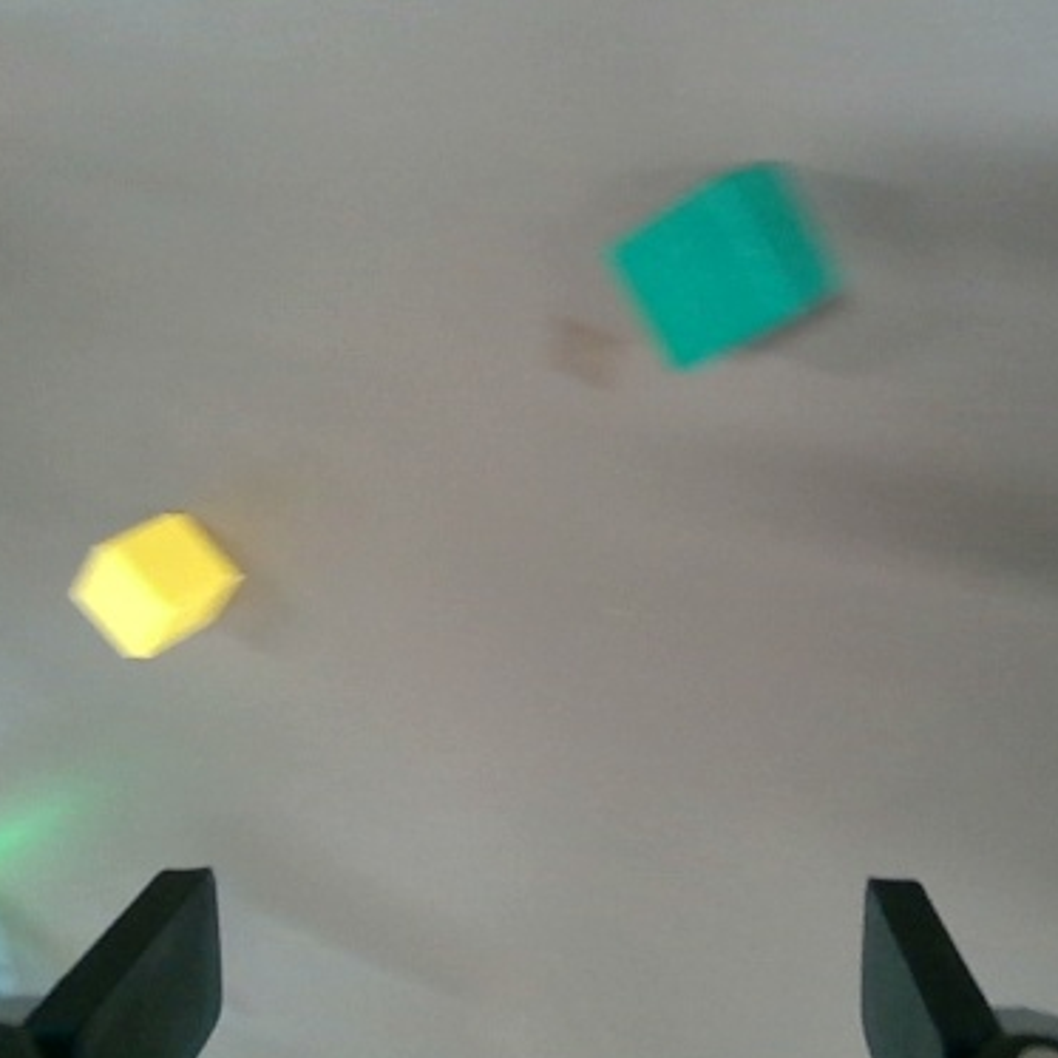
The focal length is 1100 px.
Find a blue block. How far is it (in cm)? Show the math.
Location: (733, 262)
Edge pixels: (639, 308), (809, 223)
Size in the image = √((809 - 639)² + (308 - 223)²) = 190 px
True size ≈ 6.4 cm
Depth = focal length × true size / size in the image = 1100 × 6.4 / 190 = 37.1 cm
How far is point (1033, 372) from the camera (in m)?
0.36
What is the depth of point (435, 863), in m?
0.61
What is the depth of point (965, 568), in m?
0.40
